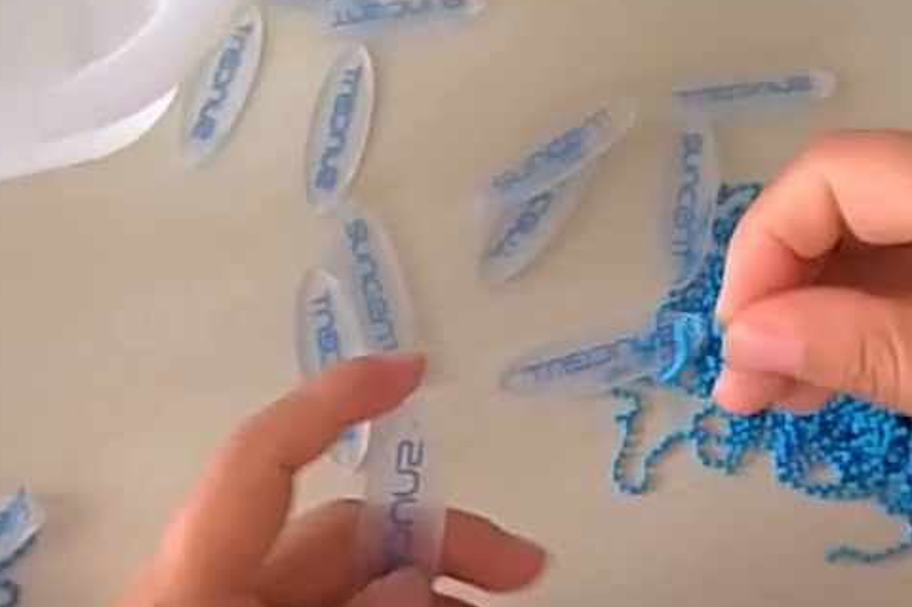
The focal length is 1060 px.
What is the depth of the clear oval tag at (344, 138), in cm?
32.8
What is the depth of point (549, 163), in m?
0.319
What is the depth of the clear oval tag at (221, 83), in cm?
33.5
